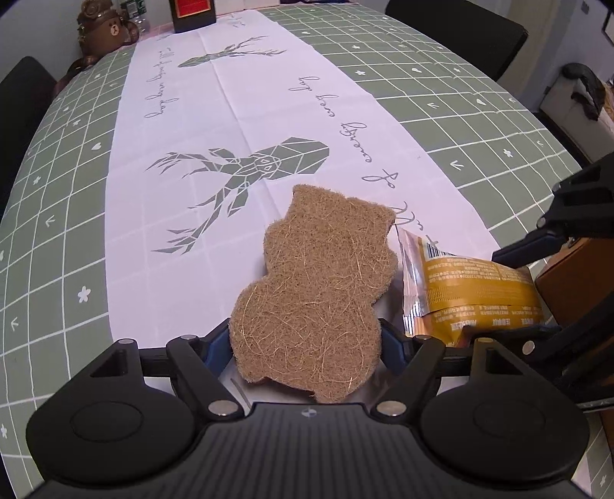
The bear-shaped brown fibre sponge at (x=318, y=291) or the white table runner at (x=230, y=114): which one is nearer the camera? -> the bear-shaped brown fibre sponge
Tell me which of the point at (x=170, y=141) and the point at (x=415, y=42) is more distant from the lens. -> the point at (x=415, y=42)
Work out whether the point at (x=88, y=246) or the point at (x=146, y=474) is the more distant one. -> the point at (x=88, y=246)
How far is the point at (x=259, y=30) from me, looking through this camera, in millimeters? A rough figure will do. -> 401 millimetres
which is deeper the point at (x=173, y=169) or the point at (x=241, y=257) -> the point at (x=173, y=169)
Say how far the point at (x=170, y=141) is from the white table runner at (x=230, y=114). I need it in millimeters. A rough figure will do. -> 66 millimetres
